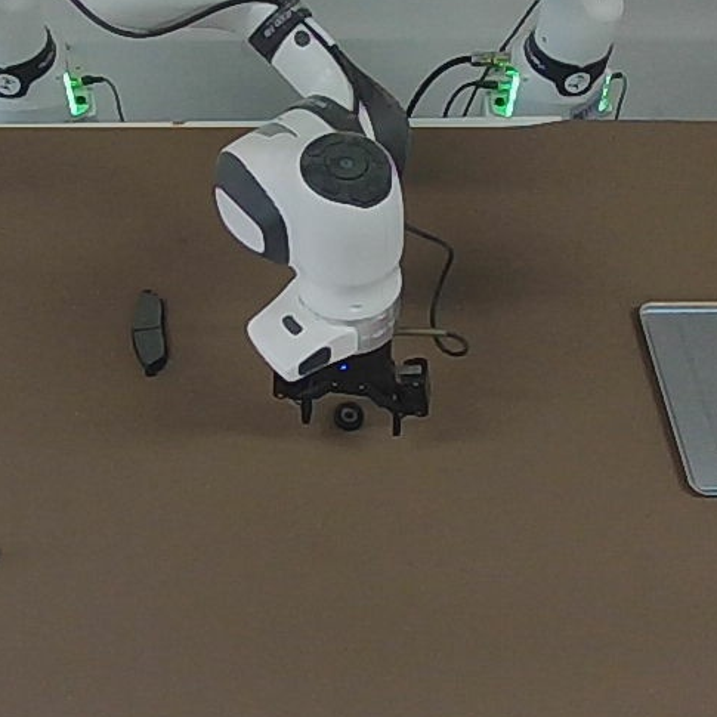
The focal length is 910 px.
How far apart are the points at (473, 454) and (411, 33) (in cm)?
120.3
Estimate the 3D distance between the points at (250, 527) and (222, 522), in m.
0.029
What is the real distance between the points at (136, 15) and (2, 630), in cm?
57.1
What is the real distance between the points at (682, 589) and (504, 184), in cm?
54.6
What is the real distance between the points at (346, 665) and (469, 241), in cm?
53.5
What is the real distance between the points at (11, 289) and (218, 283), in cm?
24.5
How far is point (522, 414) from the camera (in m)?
0.991
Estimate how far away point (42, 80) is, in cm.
130.6
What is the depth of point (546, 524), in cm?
91.7
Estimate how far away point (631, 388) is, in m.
1.011
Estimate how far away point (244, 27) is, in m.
0.800
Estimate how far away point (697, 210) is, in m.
1.163
